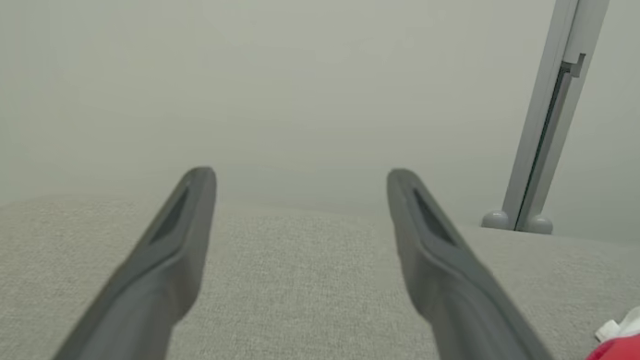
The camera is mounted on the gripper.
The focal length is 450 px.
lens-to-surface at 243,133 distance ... 72.3 centimeters
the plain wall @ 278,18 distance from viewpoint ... 64.0 centimeters
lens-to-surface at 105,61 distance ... 69.2 centimeters
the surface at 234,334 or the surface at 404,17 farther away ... The surface at 404,17
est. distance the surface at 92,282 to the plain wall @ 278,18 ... 44.9 centimeters
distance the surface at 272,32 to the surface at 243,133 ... 16.8 centimeters
